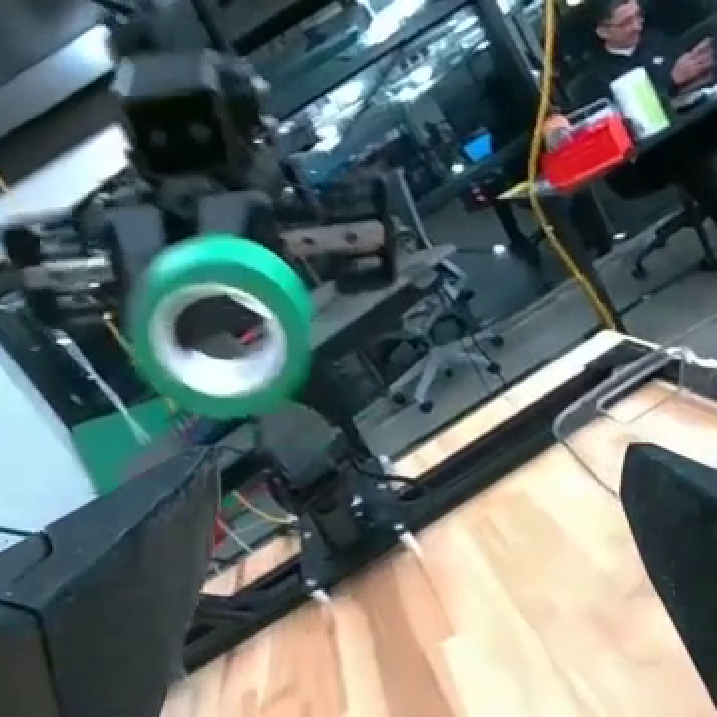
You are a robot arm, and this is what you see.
Operator: Wider than 100 millimetres? I mean the green tape roll at pixel (220, 265).
Robot: no
Operator: please estimate depth for the green tape roll at pixel (220, 265)
Reply in plain English.
Robot: It's about 214 millimetres away.
